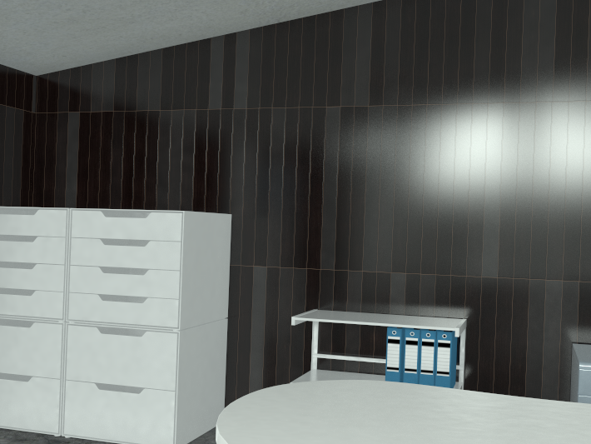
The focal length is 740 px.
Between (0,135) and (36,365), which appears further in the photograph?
(0,135)

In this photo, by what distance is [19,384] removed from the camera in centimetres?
385

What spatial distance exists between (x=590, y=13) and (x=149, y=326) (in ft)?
8.67

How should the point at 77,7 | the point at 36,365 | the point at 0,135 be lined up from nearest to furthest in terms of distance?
the point at 77,7 → the point at 36,365 → the point at 0,135

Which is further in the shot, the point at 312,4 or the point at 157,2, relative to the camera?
the point at 312,4

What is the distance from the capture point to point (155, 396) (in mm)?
3608

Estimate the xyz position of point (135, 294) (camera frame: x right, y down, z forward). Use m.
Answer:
(-0.79, 0.36, 3.64)

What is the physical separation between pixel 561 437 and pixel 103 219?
9.22ft

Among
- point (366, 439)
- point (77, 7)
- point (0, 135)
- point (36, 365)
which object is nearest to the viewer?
point (366, 439)

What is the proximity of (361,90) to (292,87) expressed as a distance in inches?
15.3

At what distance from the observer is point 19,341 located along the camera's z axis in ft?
12.6

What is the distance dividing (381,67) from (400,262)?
1.03 metres

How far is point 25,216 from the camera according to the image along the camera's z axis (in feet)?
12.6

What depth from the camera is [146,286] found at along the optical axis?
142 inches

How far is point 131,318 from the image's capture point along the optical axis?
364 centimetres

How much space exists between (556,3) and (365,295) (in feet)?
5.74

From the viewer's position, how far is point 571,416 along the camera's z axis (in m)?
1.47

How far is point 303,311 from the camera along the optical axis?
399 cm

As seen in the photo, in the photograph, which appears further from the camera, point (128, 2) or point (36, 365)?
point (36, 365)

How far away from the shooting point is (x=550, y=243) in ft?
11.8

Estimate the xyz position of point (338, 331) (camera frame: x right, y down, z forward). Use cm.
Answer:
(23, 59, 394)

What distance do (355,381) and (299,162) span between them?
2377mm

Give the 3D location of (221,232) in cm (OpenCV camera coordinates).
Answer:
(-40, 6, 400)
